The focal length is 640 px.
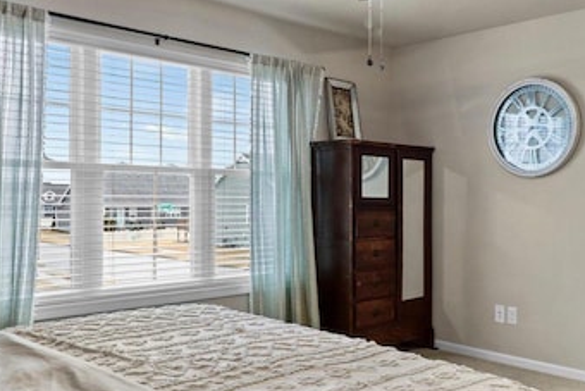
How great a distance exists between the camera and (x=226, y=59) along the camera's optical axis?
4.17 metres

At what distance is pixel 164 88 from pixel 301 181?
1086 mm

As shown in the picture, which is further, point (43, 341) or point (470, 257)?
point (470, 257)

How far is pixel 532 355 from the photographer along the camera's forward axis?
437 centimetres

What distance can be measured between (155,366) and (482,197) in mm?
3169

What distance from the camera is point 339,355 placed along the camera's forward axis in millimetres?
2194

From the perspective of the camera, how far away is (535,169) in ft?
14.1

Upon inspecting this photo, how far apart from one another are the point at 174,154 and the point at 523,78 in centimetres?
243

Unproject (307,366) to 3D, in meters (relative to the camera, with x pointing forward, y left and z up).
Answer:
(2.08, -0.05, -0.54)

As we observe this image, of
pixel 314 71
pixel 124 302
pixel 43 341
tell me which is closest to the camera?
pixel 43 341

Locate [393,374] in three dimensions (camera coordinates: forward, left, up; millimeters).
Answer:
(1962, -309, -544)

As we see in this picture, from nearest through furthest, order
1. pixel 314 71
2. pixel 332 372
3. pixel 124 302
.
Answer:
pixel 332 372, pixel 124 302, pixel 314 71

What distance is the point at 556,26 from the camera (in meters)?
4.18

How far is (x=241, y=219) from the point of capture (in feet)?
14.1

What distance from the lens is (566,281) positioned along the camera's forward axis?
4173 millimetres

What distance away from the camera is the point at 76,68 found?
3.60 metres

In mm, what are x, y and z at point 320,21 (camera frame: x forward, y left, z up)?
(4482, -203, 1222)

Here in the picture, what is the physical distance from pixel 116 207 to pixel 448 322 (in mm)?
2624

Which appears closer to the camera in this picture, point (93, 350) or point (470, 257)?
point (93, 350)

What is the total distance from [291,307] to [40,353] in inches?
90.4

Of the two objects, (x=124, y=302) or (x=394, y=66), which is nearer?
(x=124, y=302)

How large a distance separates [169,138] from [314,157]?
1.05 m

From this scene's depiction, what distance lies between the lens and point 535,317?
4.34 m
